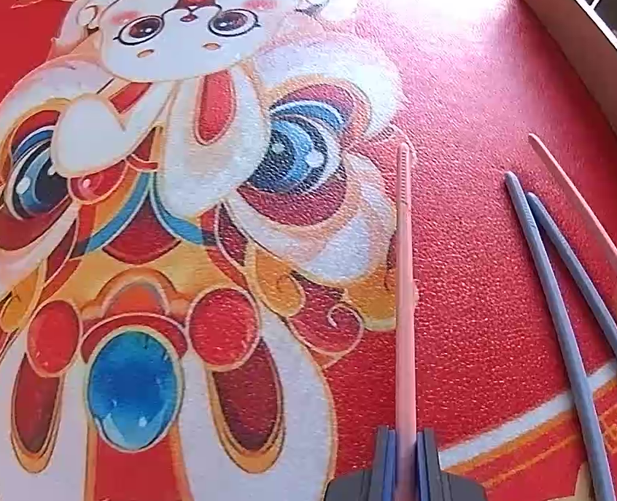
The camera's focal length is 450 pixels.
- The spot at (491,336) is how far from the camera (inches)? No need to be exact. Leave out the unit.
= 6
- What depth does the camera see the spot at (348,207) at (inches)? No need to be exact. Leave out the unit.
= 7
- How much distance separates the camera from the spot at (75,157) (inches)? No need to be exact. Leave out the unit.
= 7
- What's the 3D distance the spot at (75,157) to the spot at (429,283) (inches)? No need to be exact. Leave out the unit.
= 6
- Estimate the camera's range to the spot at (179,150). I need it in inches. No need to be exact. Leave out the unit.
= 7
